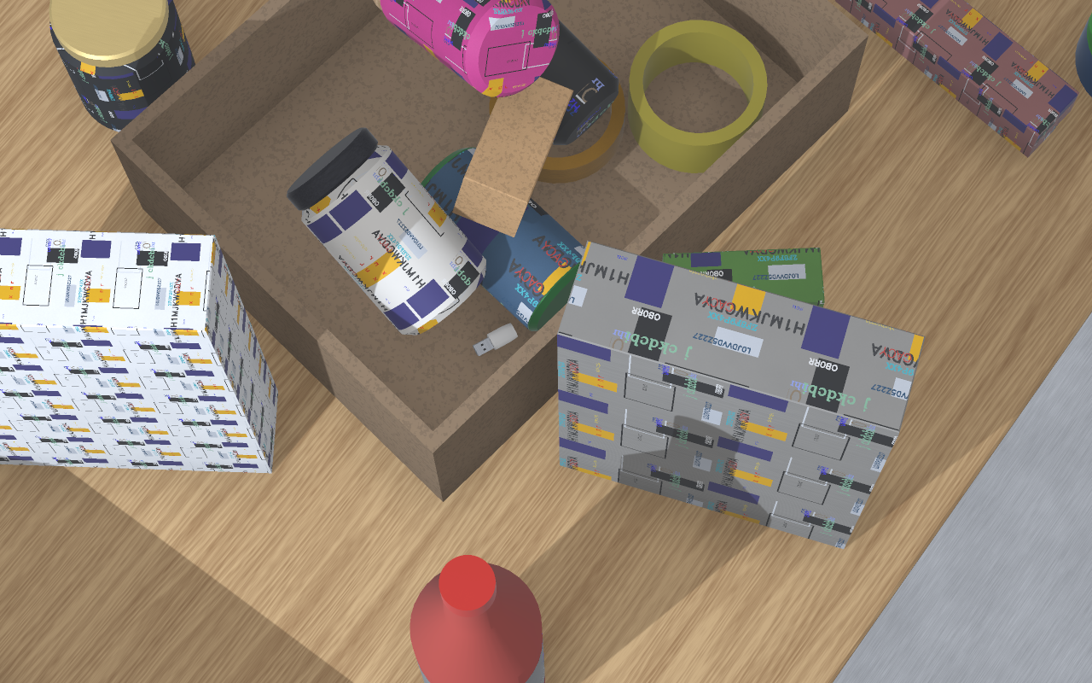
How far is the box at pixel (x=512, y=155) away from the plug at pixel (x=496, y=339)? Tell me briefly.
Best guess: 0.14 m.
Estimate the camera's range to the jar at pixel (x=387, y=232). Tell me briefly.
Its depth is about 1.47 m.
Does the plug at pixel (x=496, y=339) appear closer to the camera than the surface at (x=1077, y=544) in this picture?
Yes.
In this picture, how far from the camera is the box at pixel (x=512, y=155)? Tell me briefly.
Maybe 1.48 m.
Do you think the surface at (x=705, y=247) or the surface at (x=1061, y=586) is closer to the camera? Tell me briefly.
The surface at (x=705, y=247) is nearer the lens.
